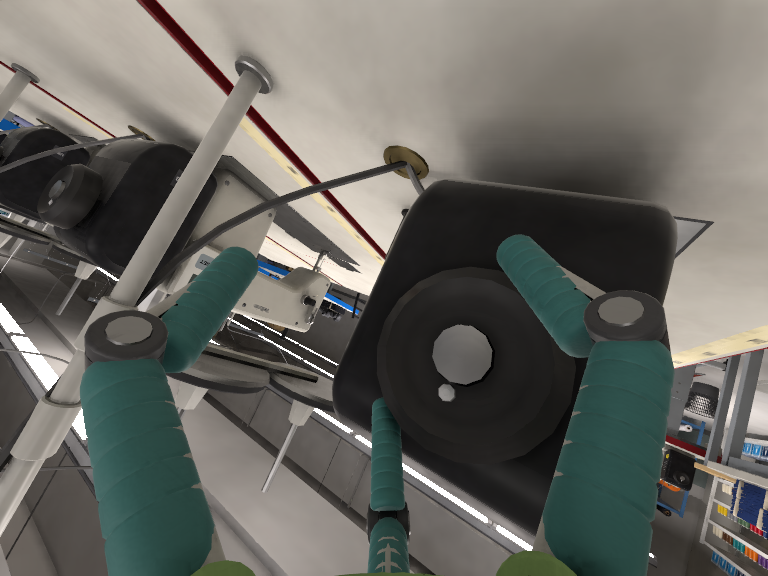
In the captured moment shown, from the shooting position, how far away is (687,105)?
15.1 cm

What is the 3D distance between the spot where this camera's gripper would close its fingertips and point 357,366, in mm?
69

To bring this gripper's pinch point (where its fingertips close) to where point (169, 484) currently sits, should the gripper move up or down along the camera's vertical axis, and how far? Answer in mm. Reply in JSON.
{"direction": "down", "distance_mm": 21}

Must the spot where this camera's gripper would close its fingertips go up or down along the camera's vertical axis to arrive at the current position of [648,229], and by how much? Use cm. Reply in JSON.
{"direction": "up", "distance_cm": 4.1}

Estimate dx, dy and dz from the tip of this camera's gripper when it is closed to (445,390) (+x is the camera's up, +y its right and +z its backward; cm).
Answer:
(-3.3, 2.8, -0.5)

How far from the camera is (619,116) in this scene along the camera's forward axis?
0.169 m

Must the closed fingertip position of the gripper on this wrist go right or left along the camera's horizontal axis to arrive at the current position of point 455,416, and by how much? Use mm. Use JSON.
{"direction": "right", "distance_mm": 32}

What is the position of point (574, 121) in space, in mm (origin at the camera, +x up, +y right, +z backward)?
(99, 113, -183)

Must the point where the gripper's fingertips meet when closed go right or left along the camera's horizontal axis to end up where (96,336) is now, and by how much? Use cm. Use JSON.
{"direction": "left", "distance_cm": 5.6}

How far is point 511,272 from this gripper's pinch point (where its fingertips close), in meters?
0.055

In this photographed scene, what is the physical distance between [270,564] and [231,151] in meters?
2.349

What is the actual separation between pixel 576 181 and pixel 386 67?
158 mm

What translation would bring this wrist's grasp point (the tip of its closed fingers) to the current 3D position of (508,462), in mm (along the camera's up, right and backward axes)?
(-69, 59, -13)

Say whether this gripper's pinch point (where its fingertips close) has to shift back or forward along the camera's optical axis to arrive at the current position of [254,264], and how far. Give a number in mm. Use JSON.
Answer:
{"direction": "back", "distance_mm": 20}

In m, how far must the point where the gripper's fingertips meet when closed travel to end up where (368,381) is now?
0.068

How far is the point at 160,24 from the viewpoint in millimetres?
256

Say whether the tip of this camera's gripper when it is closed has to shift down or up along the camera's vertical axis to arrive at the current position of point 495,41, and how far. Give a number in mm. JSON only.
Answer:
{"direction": "up", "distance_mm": 140}

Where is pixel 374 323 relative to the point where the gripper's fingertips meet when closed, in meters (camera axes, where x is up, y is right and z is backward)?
(-0.010, -0.004, -0.063)

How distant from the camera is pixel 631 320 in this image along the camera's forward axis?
6.2 centimetres

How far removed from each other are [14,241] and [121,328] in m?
10.370
